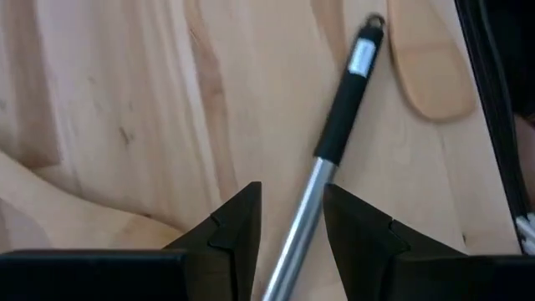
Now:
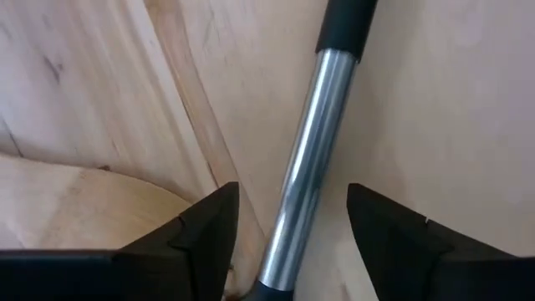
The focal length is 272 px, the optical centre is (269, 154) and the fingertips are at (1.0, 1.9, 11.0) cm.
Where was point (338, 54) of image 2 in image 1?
[325, 161]
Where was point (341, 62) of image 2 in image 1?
[327, 166]
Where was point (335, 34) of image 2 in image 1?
[325, 148]
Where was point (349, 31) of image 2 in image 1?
[333, 148]
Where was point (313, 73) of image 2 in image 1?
[309, 173]
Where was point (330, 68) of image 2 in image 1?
[320, 169]
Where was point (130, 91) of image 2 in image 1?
[179, 160]
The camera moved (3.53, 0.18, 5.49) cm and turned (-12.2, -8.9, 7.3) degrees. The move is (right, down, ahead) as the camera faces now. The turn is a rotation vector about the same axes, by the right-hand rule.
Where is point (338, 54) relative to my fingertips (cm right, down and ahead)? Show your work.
Match in image 1: (325, 161)
Lens distortion: small
Without the rotation = (325, 161) rotated by (12.2, 8.9, -7.3) degrees = (369, 91)
Shift in y = 91 - 54 = 37 px
Pixels from centre = 91 - 154 = -63 px
Depth = (focal length · move down - pixels from centre · move ahead) / shift = (272 · 0.18 - (-63) · 5.49) / 37 = (48.96 - (-345.87)) / 37 = 394.83 / 37 = 10.7 cm
Right of the camera = (x - centre x) · depth / focal length = (338 - 269) · 10.7 / 272 = 2.7 cm
Down from the camera = (y - centre y) · depth / focal length = (54 - 154) · 10.7 / 272 = -3.9 cm
Offset = (right, down, depth) - fingertips = (2.7, -3.9, 10.7) - (1.0, 1.9, 11.0) = (1.7, -5.8, -0.3) cm
Would closing now pinch that exact spot? no
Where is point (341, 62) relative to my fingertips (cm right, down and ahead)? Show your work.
Match in image 1: (327, 166)
Lens distortion: small
Without the rotation = (327, 166) rotated by (12.2, 8.9, -7.3) degrees = (372, 96)
Shift in y = 96 - 62 = 34 px
Pixels from centre = 96 - 154 = -58 px
Depth = (focal length · move down - pixels from centre · move ahead) / shift = (272 · 0.18 - (-58) · 5.49) / 34 = (48.96 - (-318.42)) / 34 = 367.38 / 34 = 10.8 cm
Right of the camera = (x - centre x) · depth / focal length = (341 - 269) · 10.8 / 272 = 2.9 cm
Down from the camera = (y - centre y) · depth / focal length = (62 - 154) · 10.8 / 272 = -3.7 cm
Offset = (right, down, depth) - fingertips = (2.9, -3.7, 10.8) - (1.0, 1.9, 11.0) = (1.9, -5.6, -0.2) cm
Would closing now pinch that exact spot? no
